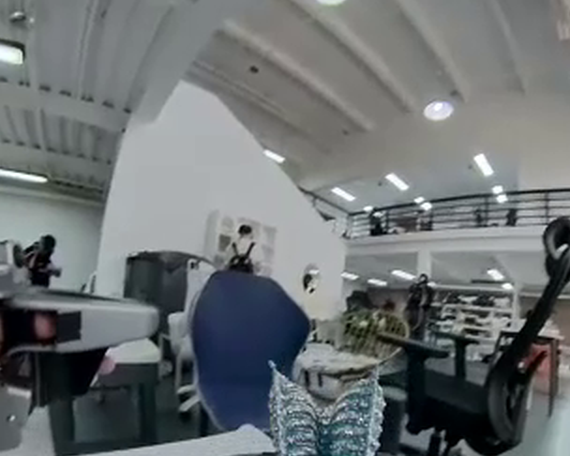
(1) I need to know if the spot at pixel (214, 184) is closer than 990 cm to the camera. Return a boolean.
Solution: True
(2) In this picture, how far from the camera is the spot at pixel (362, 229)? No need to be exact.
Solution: 786 cm.
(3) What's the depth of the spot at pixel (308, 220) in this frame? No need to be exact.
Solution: 505 cm.
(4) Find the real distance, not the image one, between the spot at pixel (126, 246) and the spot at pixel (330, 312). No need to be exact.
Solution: 371 cm.
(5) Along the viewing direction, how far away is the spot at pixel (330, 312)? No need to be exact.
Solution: 514 cm.
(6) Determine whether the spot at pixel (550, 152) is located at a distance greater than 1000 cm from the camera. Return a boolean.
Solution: False
